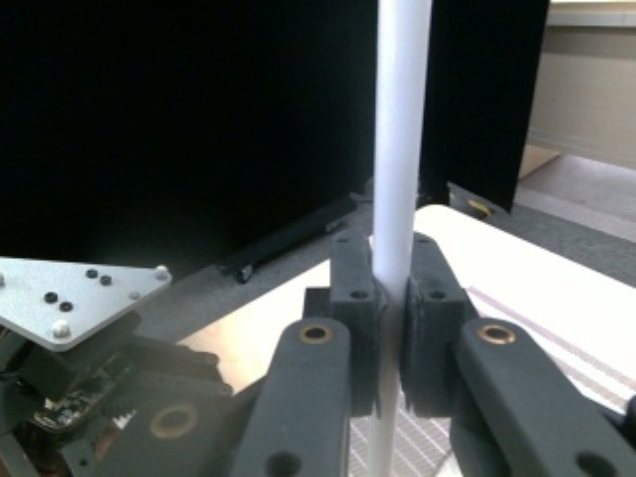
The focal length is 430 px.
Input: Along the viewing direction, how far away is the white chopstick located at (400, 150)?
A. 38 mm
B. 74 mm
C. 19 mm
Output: B
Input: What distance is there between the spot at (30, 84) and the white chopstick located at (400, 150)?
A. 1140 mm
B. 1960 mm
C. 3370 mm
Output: A
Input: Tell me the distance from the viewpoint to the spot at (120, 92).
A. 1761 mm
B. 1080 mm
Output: B
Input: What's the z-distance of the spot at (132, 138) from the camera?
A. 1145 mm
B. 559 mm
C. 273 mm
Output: A
